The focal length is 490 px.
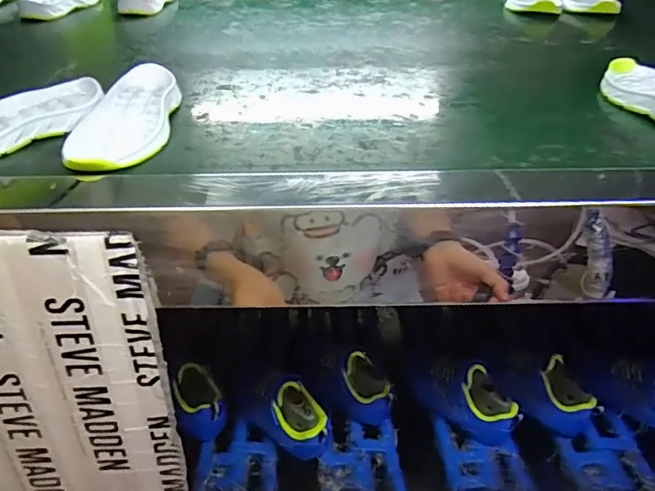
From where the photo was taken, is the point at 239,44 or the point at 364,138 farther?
the point at 239,44

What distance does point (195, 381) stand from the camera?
576 millimetres

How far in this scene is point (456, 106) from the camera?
444mm

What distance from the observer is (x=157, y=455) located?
39.7cm

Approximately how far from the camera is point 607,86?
0.470 meters

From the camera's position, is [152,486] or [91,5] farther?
[91,5]

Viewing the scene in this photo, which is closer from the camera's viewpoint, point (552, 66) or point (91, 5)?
point (552, 66)

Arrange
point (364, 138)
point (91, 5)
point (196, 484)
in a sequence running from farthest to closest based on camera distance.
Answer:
point (91, 5) → point (196, 484) → point (364, 138)

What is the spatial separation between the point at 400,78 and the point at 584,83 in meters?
0.184

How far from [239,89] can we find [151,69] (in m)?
0.083

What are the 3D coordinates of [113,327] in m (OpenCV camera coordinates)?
(-0.147, 0.056, 0.328)

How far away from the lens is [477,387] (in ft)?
1.868

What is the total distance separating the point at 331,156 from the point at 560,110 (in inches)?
8.96

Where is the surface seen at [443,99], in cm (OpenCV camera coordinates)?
(10.7, -13.6, 45.7)

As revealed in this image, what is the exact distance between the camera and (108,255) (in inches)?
11.91

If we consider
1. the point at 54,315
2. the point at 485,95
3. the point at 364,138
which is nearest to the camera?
the point at 54,315

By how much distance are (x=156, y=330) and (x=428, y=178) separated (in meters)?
0.214

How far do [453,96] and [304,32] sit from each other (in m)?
0.269

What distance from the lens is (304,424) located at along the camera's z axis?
0.537 meters

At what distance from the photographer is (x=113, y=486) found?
416 mm

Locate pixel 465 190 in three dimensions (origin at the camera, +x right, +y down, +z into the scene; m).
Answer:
(0.087, -0.035, 0.311)

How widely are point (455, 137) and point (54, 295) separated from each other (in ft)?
1.035

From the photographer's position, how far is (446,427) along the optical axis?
60.1cm
